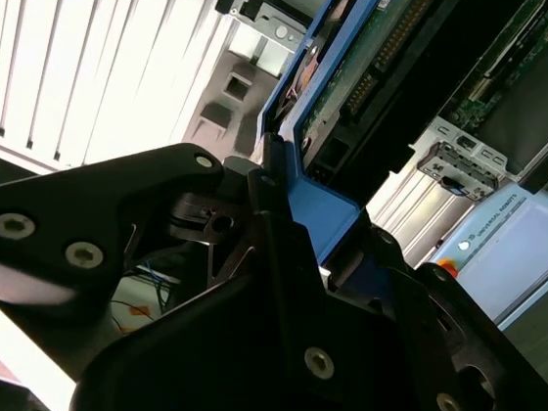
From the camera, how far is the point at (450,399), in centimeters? 7.3 centimeters
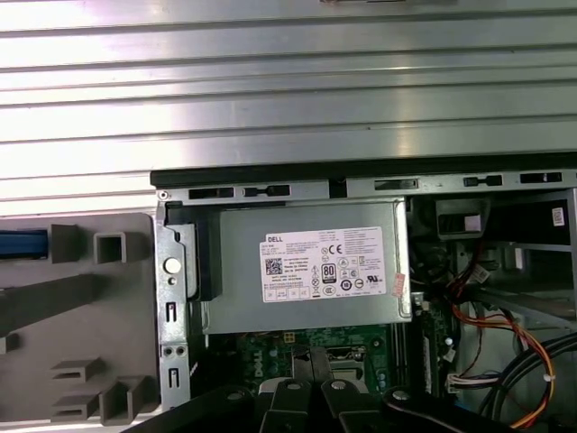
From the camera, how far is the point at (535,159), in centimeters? 21.9 centimeters
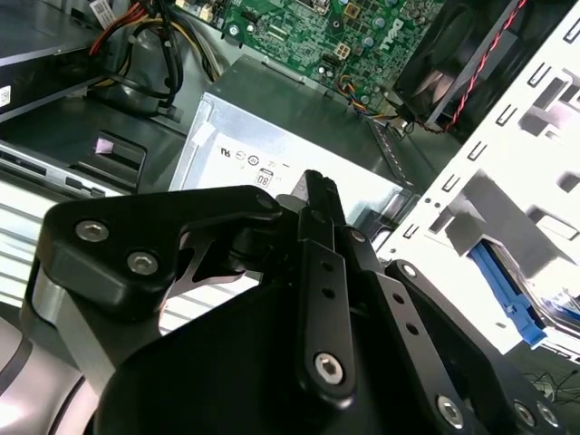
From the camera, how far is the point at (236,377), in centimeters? 6.3 centimeters
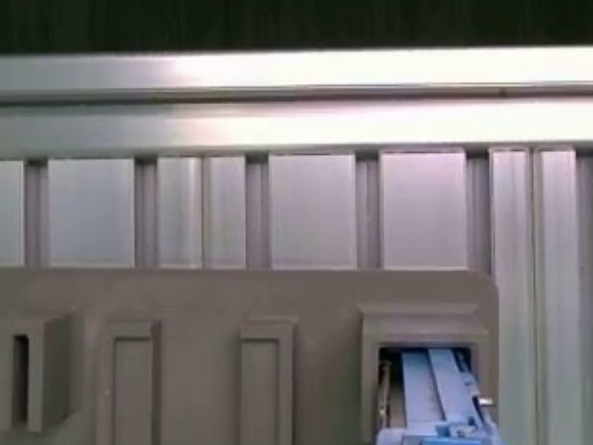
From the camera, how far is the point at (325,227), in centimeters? 27.4 centimeters
